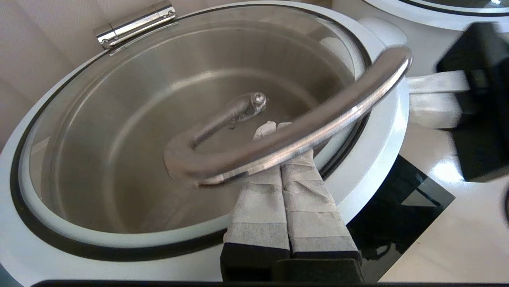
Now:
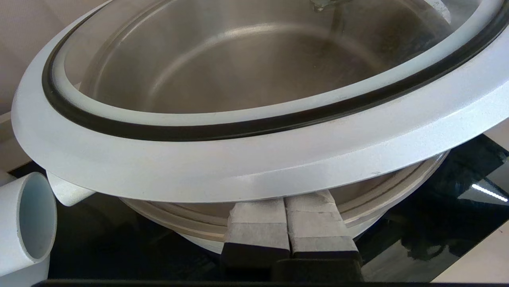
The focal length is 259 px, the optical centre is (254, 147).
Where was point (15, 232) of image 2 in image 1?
out of view
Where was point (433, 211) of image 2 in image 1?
[379, 219]
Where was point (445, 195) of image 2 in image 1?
[388, 203]
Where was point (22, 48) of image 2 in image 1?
out of view
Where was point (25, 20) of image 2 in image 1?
out of view
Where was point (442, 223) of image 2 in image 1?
[386, 228]
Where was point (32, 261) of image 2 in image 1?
out of view
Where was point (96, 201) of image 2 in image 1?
hidden
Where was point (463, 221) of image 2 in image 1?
[403, 224]
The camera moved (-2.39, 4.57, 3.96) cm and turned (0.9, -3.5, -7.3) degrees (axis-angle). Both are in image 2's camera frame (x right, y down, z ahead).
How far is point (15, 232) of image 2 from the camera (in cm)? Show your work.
Same point in image 1: out of view, so can't triangulate
Estimated depth ≈ 17.9 cm
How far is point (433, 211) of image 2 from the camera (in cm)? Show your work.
Same point in image 1: (379, 219)
Lens distortion: small
With the camera's turn undone = (379, 219) rotated by (-0.9, 3.5, 7.3) degrees = (389, 243)
Parallax in x = 389 − 433 = -44 px
Pixels from centre = 389 − 254 = 135 px
Depth = (focal length × move right − pixels from centre × move ahead) ÷ parallax = (259 × (-2.39) − 135 × 3.96) ÷ (-44) = (-619.01 − 534.6) ÷ (-44) = -1153.61 ÷ (-44) = 26.2 cm
